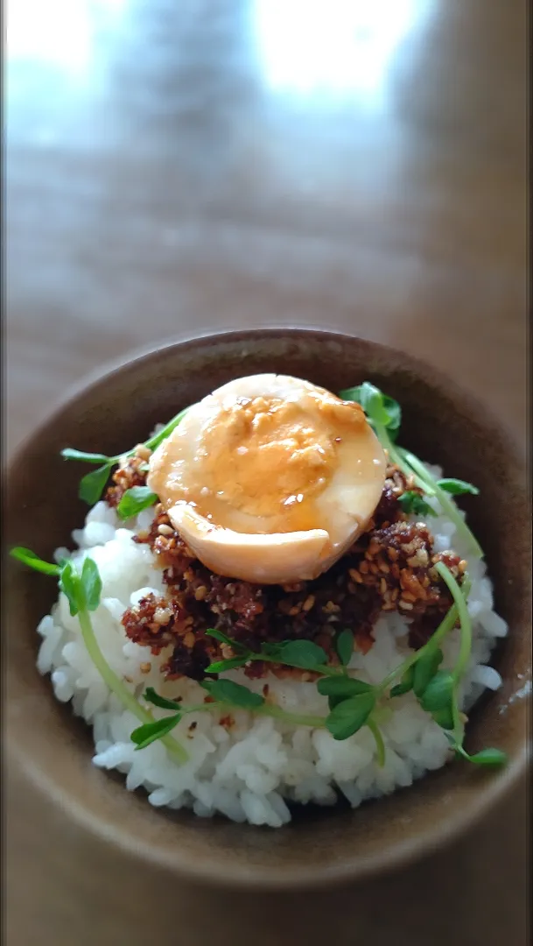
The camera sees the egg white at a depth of 18.8 cm.
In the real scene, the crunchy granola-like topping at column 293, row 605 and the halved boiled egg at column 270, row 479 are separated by 2.5 cm, point to point.
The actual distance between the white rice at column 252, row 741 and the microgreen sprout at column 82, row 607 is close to 4.3 cm.
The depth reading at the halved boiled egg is 19.2 cm.
